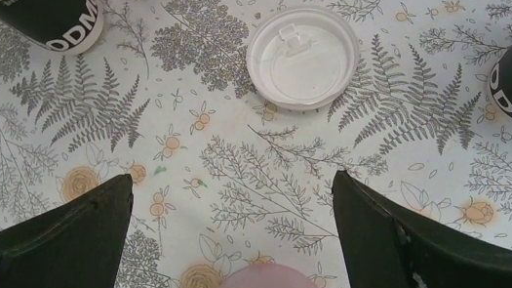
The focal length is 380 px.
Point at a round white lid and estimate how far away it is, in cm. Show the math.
Pixel: (303, 52)
Edges: (247, 58), (358, 58)
Apparent span = 358 - 247 = 111 px
True span ≈ 9.3 cm
Depth = focal length × true span / apparent span = 380 × 9.3 / 111 = 31.8 cm
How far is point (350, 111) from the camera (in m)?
0.326
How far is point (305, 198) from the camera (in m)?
0.319
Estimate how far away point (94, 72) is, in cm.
38.2
